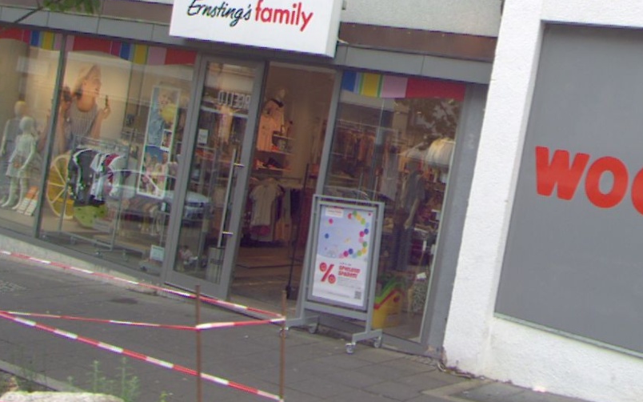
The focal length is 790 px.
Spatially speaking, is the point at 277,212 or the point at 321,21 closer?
the point at 321,21

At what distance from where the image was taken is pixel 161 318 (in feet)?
26.0

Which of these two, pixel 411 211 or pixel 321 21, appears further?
pixel 411 211

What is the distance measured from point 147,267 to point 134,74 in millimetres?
3101

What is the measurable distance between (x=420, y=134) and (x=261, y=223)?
27.6ft

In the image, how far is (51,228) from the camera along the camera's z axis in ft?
35.5

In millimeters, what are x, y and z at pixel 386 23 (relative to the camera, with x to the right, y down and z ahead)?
(657, -1678, 7798)

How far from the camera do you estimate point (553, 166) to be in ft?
20.9

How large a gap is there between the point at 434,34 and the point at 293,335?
307 cm

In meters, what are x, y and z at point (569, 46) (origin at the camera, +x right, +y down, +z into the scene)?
(2.04, -1.23, 6.32)

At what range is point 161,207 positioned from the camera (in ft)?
34.4

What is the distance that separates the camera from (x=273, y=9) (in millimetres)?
7731

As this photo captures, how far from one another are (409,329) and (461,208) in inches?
87.6

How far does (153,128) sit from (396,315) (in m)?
3.58

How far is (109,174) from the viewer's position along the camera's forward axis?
9846mm

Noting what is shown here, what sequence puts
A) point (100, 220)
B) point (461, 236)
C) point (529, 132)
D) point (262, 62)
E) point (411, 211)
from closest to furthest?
point (529, 132) < point (461, 236) < point (262, 62) < point (411, 211) < point (100, 220)

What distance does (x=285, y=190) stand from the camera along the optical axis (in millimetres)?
11478

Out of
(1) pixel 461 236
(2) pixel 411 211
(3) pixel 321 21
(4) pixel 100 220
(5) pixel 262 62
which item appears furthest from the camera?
(4) pixel 100 220

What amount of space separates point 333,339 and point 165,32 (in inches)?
144

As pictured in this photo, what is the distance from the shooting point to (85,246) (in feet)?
35.6

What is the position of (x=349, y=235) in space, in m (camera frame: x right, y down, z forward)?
(0.28, 0.31, 7.35)

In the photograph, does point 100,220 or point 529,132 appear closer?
point 529,132

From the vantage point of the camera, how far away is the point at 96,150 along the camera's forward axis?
10.7 meters
